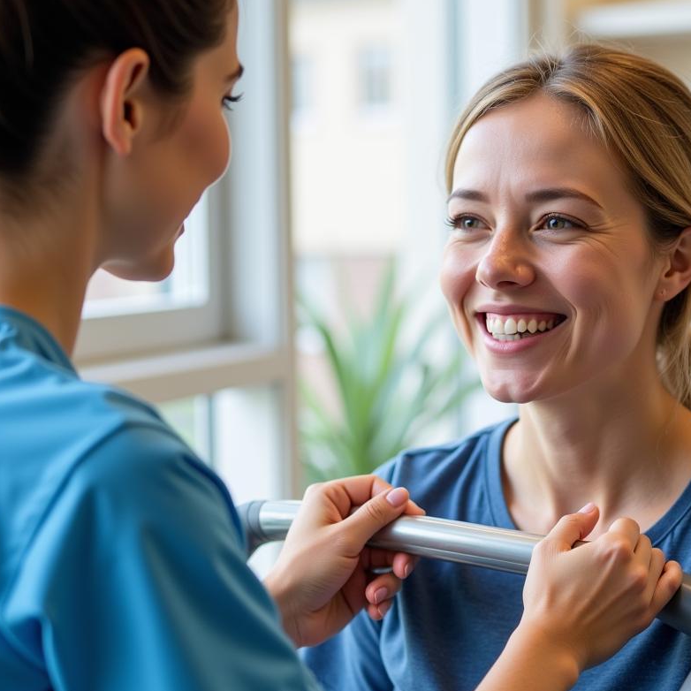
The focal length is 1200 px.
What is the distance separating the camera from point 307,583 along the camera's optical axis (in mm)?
1180

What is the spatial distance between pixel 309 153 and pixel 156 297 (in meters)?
8.86

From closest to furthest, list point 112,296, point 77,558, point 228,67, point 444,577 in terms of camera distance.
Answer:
point 77,558, point 228,67, point 444,577, point 112,296

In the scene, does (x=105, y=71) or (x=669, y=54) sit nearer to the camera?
(x=105, y=71)

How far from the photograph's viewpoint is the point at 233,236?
7.80ft

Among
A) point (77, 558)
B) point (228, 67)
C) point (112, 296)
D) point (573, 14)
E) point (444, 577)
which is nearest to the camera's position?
point (77, 558)

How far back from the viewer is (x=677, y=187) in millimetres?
1333

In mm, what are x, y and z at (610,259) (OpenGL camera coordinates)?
(286, 93, -1298)

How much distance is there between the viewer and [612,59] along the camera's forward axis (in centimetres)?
138

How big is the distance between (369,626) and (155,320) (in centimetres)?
99

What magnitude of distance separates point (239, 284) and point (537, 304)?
3.84 ft

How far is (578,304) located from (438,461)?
28 centimetres

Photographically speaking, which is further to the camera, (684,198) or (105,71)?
(684,198)

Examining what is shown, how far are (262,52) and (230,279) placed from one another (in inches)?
17.8

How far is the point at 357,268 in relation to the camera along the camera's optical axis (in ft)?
31.4

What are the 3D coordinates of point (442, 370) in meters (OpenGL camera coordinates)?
(0.25, -0.07, -3.12)

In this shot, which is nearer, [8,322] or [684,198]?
[8,322]

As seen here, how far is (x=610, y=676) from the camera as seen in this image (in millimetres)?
1194

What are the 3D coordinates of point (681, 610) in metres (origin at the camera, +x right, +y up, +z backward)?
(0.28, -0.22, -1.02)

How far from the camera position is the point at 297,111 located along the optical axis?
11.0 meters

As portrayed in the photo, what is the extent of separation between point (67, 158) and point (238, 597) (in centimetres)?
30

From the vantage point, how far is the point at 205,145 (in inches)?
32.8

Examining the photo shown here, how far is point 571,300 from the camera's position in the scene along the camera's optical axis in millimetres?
1293
